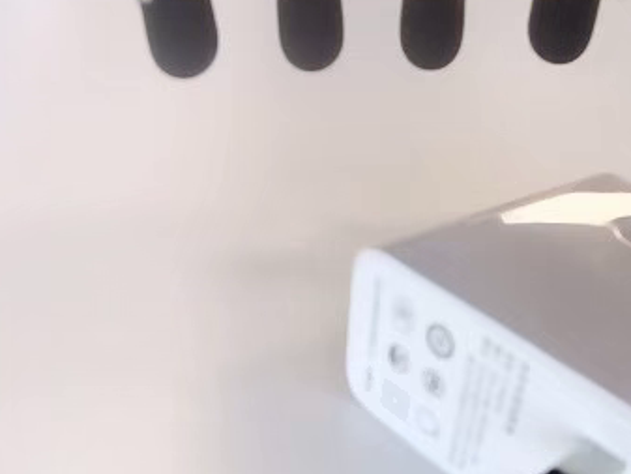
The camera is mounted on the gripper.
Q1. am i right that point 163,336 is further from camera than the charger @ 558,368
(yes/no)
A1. Yes

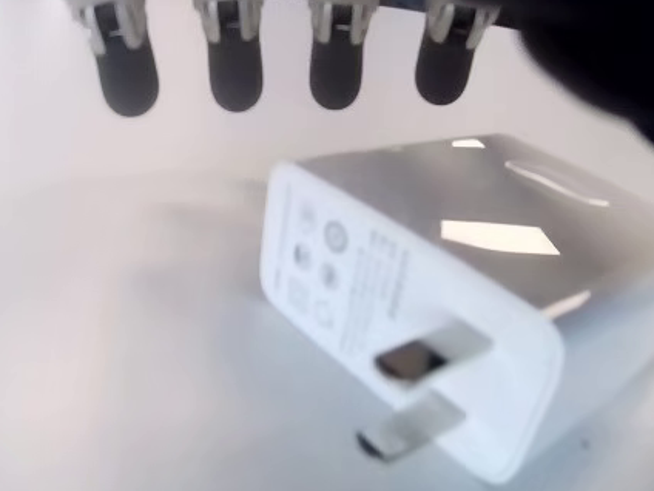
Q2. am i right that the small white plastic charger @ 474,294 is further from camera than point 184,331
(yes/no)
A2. No

